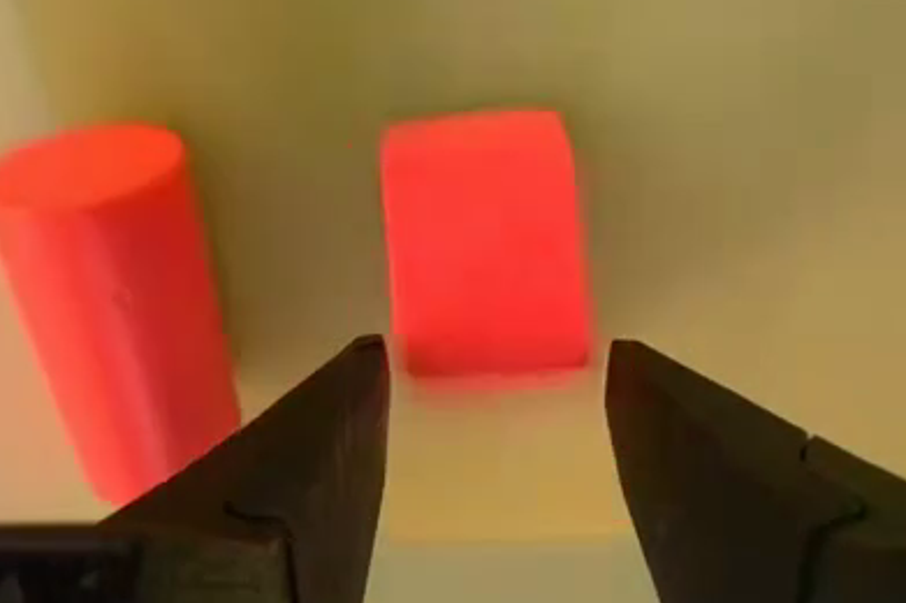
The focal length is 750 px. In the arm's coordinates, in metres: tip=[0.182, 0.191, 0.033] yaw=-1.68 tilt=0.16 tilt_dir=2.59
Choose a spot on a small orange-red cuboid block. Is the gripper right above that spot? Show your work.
Small orange-red cuboid block: pixel (483, 244)
Spot straight below the gripper: (502, 370)
Error right in the picture ≈ -0.004 m
Error up in the picture ≈ 0.019 m
Picture right, in the arm's axes = (cos(yaw), sin(yaw)) = (cos(-1.68), sin(-1.68)) = (-0.109, -0.994)
Picture up, in the arm's axes = (-sin(yaw), cos(yaw)) = (0.994, -0.109)
Move = error right × picture right + error up × picture up = -0.004 × (-0.109, -0.994) + 0.019 × (0.994, -0.109) = (0.019, 0.002) m
Goal = tip + move = (0.182, 0.191) + (0.019, 0.002) = (0.201, 0.193) m
Distance to move = √(0.019² + 0.002²) = 0.019 m
Lined up (within 0.02 m)? 0.019 < 0.02, so yes
